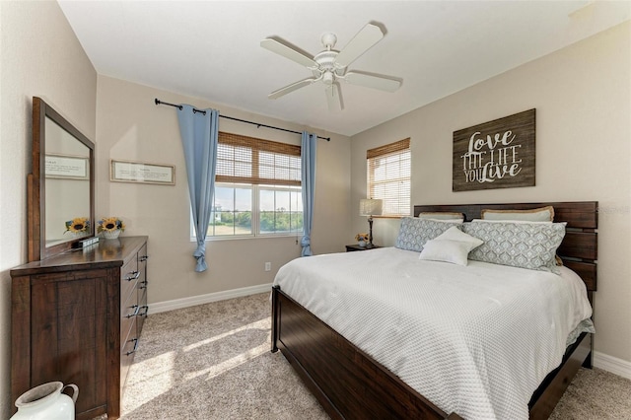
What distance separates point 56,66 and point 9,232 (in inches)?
49.3

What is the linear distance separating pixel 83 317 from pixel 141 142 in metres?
2.13

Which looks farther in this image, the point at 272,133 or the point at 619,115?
the point at 272,133

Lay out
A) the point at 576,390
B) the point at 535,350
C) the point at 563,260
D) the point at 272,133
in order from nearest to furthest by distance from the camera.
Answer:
the point at 535,350 < the point at 576,390 < the point at 563,260 < the point at 272,133

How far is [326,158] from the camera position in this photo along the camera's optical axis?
431 cm

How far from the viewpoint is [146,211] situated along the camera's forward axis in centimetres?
288

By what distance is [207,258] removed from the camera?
3256 millimetres

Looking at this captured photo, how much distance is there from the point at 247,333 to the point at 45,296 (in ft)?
5.15

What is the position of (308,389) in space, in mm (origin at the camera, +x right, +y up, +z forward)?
(-50, -1227, 1701)

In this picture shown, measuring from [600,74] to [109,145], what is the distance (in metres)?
4.54

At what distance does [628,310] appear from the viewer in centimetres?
187

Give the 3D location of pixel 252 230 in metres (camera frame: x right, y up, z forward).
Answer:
(-0.91, -0.29, 3.63)

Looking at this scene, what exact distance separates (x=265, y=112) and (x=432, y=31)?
232 cm

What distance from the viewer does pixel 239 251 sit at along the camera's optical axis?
349 centimetres

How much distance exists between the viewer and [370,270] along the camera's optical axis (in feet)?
5.81

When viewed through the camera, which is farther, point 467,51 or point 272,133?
point 272,133

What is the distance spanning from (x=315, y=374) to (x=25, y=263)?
176cm

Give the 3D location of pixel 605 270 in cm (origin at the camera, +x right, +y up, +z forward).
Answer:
(228, -48, 196)

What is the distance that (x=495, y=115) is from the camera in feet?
8.53

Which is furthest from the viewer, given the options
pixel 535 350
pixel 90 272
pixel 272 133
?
pixel 272 133

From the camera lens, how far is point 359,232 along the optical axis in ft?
14.5

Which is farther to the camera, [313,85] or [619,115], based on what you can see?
[313,85]

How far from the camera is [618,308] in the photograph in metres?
1.91
